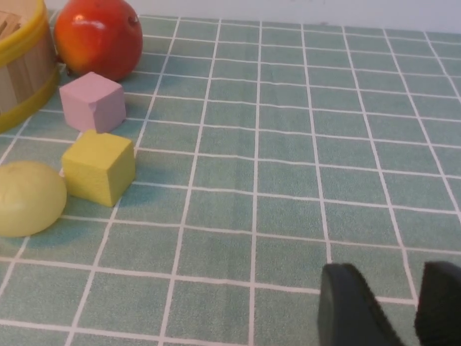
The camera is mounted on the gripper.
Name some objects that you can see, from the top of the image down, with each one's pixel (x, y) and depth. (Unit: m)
1. red apple: [104, 38]; 0.380 m
2. pink cube: [93, 101]; 0.344 m
3. yellow cube: [98, 168]; 0.290 m

